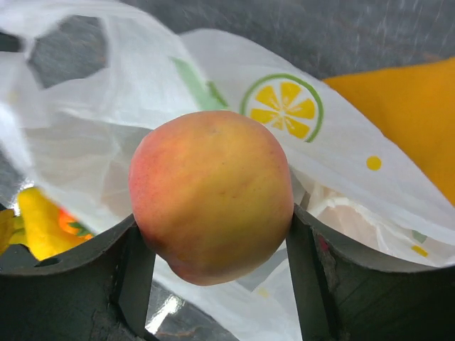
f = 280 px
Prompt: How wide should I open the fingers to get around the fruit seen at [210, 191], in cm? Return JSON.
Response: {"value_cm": 6.7}

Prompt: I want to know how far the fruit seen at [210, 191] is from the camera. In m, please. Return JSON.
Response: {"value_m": 0.104}

